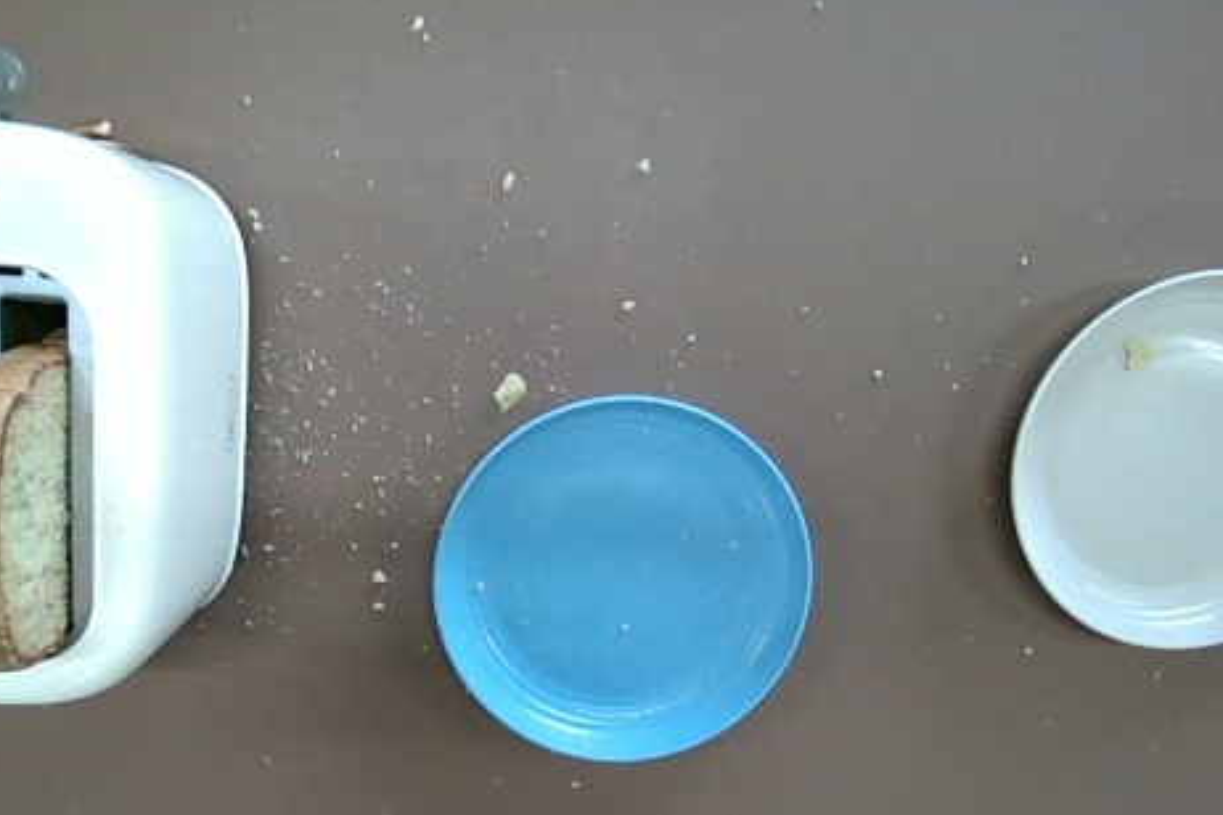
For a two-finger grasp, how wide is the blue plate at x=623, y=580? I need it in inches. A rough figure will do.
~8 in

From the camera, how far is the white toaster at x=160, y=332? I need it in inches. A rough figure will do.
~15 in

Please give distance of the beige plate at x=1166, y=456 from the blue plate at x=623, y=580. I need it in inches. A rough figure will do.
~12 in

